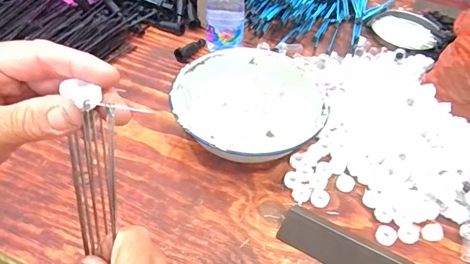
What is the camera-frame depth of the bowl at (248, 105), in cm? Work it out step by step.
Edge pixels: (169, 105), (328, 106)
Physical span across the view: about 23.1 cm
Span in pixels = sqrt((328 - 169)^2 + (106 - 105)^2) = 159 px
Focal length: about 400 px
Distance = focal length * physical span / span in pixels = 400 * 23.1 / 159 = 58.1 cm
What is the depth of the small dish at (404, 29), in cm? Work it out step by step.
Edge pixels: (368, 22), (437, 38)
Physical span across the view: about 13.7 cm
Span in pixels = sqrt((437 - 368)^2 + (38 - 22)^2) = 71 px
Distance = focal length * physical span / span in pixels = 400 * 13.7 / 71 = 77.2 cm
